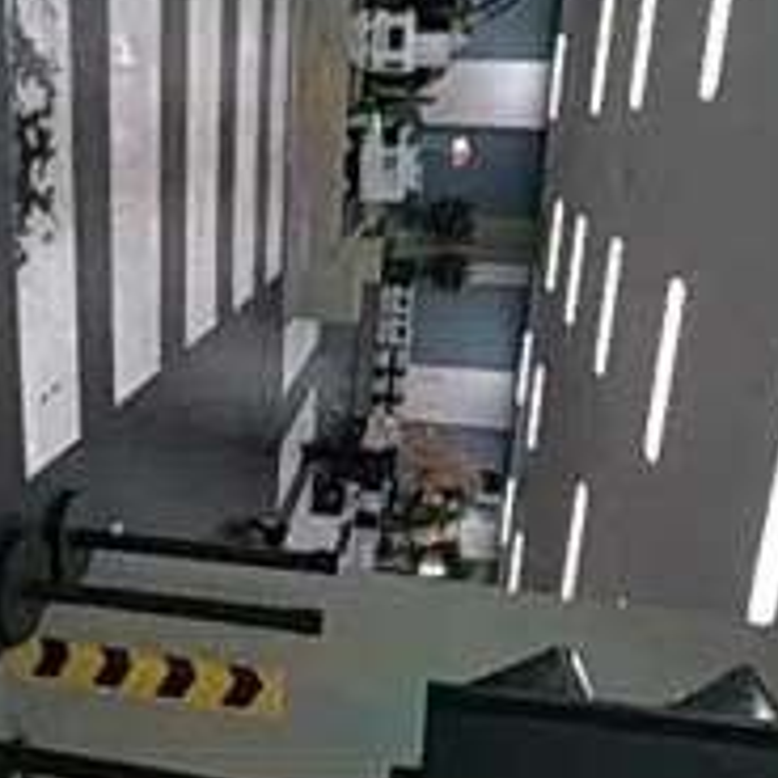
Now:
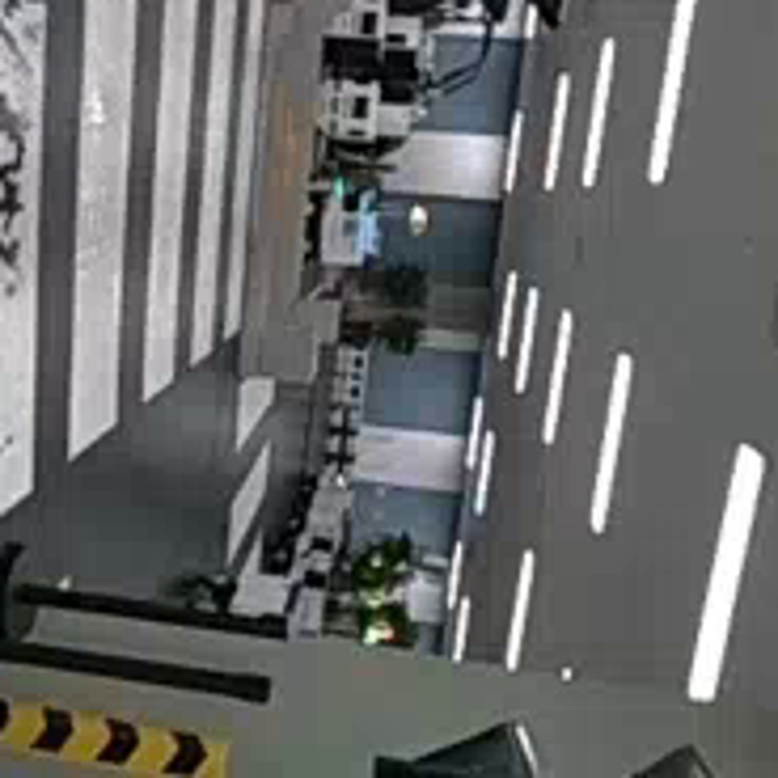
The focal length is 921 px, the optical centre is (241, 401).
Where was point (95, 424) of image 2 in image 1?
[140, 370]
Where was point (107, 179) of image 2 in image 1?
[139, 123]
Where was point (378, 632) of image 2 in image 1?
[431, 568]
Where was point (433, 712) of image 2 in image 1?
[485, 639]
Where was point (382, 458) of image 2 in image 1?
[430, 398]
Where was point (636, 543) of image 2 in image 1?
[692, 471]
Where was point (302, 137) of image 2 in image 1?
[337, 72]
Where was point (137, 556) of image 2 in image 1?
[187, 499]
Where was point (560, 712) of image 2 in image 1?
[613, 636]
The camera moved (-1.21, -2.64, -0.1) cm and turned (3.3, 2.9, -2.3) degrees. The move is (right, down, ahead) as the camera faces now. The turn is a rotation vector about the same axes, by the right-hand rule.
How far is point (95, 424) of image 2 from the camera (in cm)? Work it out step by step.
In image 1: (140, 370)
Lens distortion: small
Without the rotation = (140, 370) rotated by (-3.3, -2.9, 2.3) degrees = (93, 418)
Parallax in y = 418 − 424 = -6 px, too small to triangulate
Depth by eye ≈ 357.1 cm
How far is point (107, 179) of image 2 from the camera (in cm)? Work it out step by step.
In image 1: (139, 123)
Lens distortion: small
Without the rotation = (139, 123) rotated by (-3.3, -2.9, 2.3) degrees = (104, 174)
Parallax in y = 174 − 179 = -5 px, too small to triangulate
Depth by eye ≈ 337.1 cm
